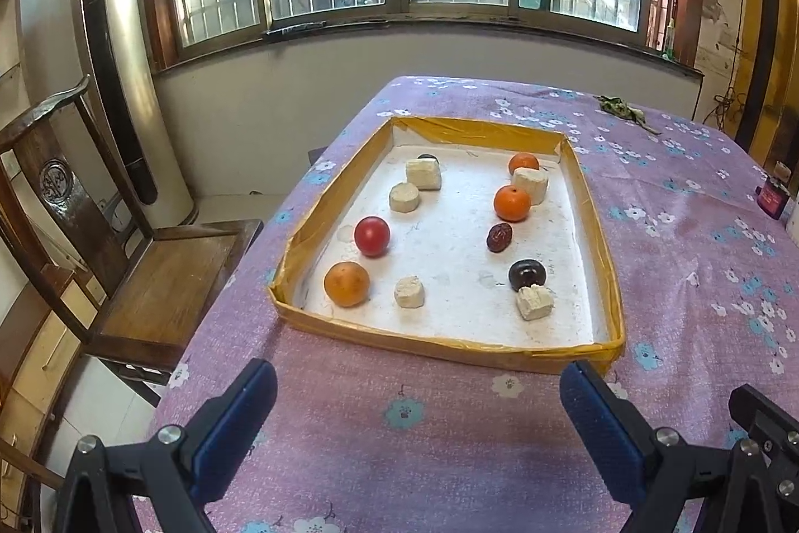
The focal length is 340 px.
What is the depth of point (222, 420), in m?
0.069
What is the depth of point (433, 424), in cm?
18.2
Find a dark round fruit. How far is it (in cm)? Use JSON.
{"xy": [526, 274], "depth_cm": 24.1}
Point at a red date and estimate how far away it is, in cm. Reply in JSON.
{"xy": [499, 237], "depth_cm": 28.0}
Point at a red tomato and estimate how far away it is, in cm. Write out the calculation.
Position in the image: (371, 236)
Endpoints: (372, 216), (372, 258)
Span in pixels = 258 - 216 = 42 px
True span ≈ 3.5 cm
Distance from the camera = focal length × true span / span in pixels = 340 × 3.5 / 42 = 28.3 cm
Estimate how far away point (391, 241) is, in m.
0.298
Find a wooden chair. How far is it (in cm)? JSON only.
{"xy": [142, 279], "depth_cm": 64.0}
